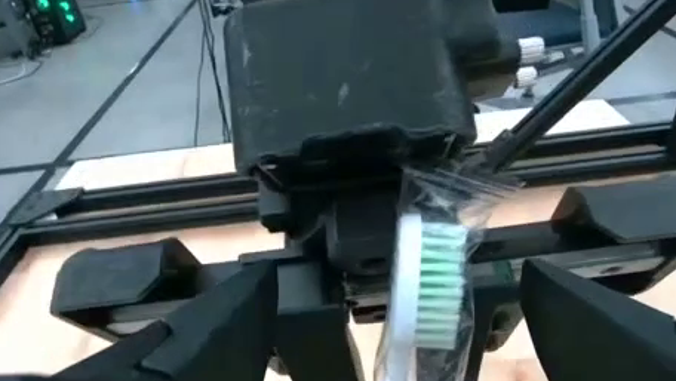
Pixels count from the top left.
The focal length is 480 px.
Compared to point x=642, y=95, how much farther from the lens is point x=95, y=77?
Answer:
Point x=95, y=77 sits 1.150 m further back.
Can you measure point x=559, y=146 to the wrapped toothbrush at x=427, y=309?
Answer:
Straight line: 0.495 m.
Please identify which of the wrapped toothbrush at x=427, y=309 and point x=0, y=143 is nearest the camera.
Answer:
Looks like the wrapped toothbrush at x=427, y=309.
